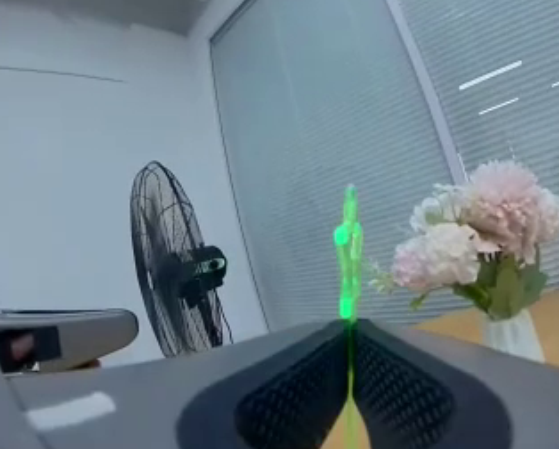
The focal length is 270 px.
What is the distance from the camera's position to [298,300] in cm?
125.5

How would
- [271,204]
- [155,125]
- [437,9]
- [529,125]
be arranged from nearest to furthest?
[529,125] < [437,9] < [271,204] < [155,125]

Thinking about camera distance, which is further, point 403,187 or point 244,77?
point 244,77

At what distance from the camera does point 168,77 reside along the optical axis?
165.9 centimetres

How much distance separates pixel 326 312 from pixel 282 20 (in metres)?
1.372

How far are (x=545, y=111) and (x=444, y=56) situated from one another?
35.0 centimetres

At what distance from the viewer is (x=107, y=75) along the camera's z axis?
4.652 ft

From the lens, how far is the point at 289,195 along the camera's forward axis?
3.923 ft

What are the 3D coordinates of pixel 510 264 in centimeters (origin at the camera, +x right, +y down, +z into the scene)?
(18.0, 3.9, 16.7)

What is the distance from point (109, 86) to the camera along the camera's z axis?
141.9 centimetres

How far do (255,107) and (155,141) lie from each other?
66.3 centimetres

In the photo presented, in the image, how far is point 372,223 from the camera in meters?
0.908

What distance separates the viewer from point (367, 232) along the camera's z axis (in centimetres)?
93.0

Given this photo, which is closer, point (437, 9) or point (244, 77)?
point (437, 9)

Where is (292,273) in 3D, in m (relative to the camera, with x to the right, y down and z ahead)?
(0.057, 0.225, 1.252)

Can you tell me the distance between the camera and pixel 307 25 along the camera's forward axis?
99.4 cm

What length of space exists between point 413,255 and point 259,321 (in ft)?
4.550
